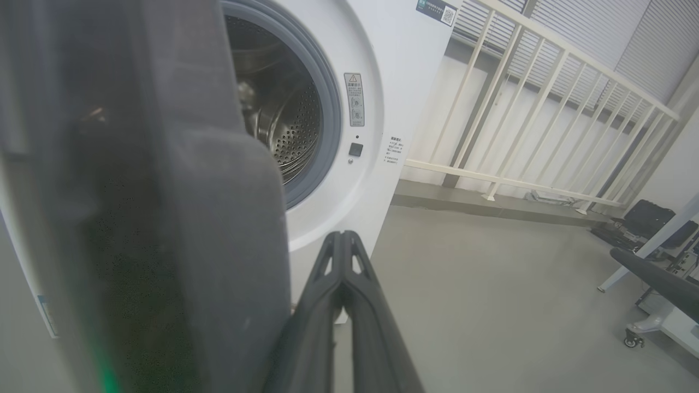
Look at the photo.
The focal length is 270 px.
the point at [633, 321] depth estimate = 108.4 cm.
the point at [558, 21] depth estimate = 140.7 cm.
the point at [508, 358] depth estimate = 75.0 cm.
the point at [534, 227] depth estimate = 176.3 cm.
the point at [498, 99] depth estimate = 150.0 cm.
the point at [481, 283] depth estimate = 104.5 cm.
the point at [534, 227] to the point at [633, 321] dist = 76.9 cm.
